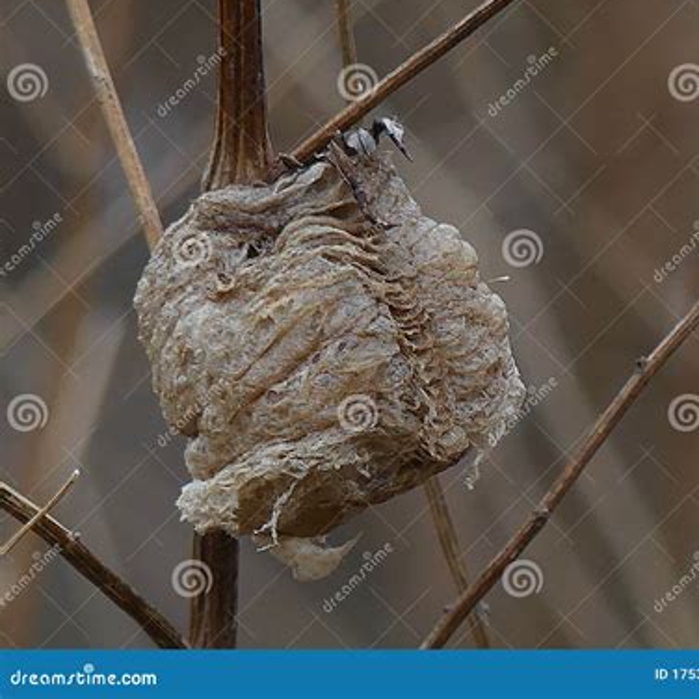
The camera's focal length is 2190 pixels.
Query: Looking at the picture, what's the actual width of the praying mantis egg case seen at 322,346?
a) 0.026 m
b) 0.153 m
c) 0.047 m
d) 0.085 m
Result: a) 0.026 m
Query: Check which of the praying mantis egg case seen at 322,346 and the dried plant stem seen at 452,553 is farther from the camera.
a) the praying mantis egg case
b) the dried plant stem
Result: b) the dried plant stem
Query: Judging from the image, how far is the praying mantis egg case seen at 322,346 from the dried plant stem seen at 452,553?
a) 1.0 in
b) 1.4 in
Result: b) 1.4 in
